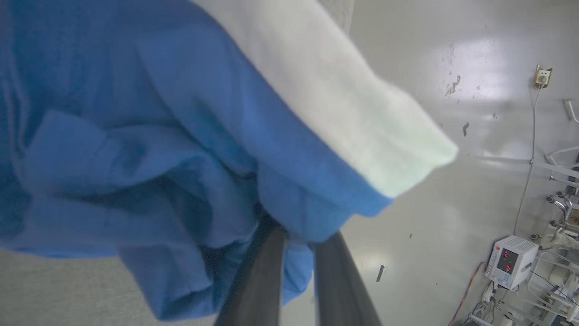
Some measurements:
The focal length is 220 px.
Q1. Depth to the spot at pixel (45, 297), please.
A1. 107 millimetres

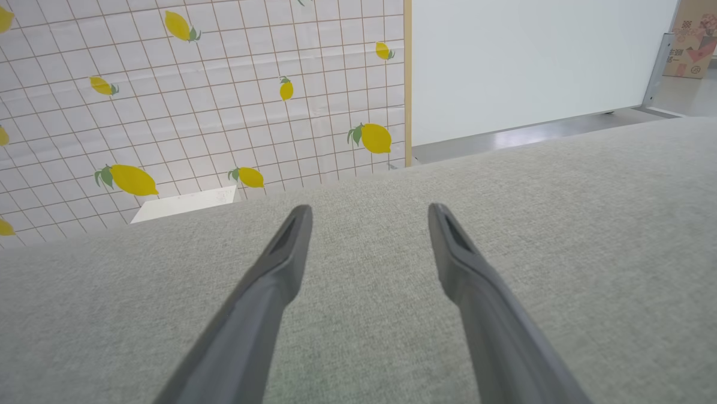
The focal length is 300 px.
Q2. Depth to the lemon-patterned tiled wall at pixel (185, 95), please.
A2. 620 millimetres

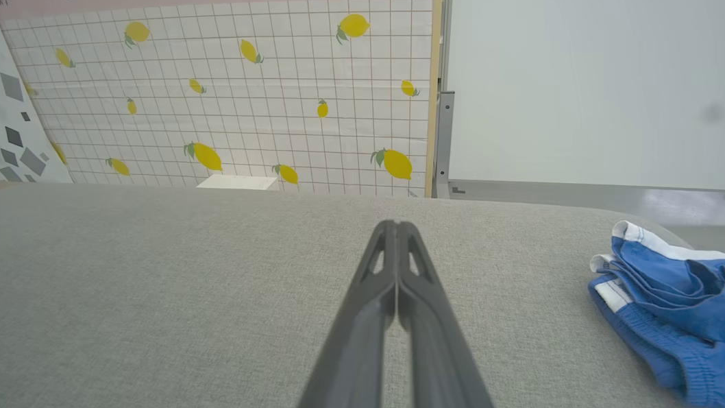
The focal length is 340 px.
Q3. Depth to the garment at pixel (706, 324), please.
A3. 200 millimetres

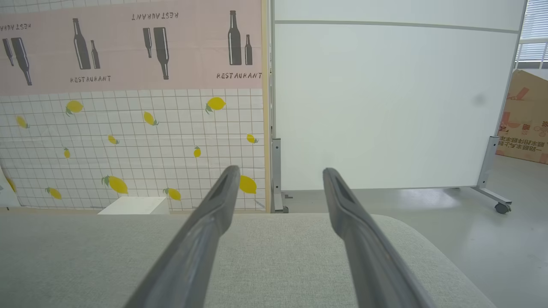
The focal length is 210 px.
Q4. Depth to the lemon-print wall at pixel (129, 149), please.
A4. 915 millimetres

